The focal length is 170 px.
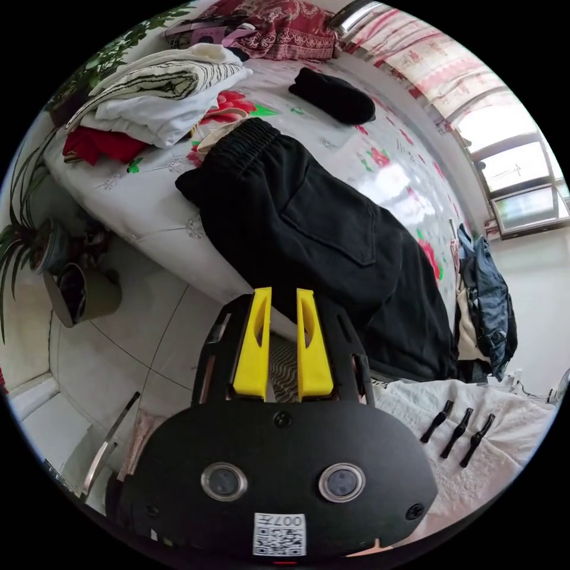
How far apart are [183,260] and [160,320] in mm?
841

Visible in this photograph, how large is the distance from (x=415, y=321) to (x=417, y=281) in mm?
89

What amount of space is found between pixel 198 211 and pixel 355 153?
42.6 cm

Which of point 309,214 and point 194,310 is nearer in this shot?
point 309,214

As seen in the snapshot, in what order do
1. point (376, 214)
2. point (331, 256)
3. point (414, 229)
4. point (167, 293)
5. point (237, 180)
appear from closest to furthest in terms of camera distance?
point (237, 180) < point (331, 256) < point (376, 214) < point (414, 229) < point (167, 293)

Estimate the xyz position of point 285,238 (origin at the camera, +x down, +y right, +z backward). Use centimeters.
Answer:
(-5.8, -0.1, -18.1)

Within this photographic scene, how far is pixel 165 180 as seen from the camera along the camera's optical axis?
6.55 inches

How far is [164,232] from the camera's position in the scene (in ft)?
0.566

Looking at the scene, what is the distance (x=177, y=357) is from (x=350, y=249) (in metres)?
1.011

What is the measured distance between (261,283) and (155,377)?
1048 mm

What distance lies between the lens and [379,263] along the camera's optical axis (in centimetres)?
24.3

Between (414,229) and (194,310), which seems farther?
(194,310)

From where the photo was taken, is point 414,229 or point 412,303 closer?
point 412,303

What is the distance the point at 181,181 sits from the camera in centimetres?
15.3

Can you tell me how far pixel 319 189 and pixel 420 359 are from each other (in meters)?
0.442

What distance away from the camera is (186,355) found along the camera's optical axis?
31.80 inches

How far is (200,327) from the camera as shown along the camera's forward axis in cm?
85.6

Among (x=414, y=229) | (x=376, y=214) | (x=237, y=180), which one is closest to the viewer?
(x=237, y=180)

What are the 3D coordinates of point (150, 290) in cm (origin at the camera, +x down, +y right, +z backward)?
(-0.1, -77.0, -75.4)

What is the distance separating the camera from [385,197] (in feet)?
1.166

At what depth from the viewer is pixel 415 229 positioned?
405 mm

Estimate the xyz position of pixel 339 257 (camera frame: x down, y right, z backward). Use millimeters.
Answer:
(-43, 70, -213)

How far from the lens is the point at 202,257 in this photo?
0.190 meters
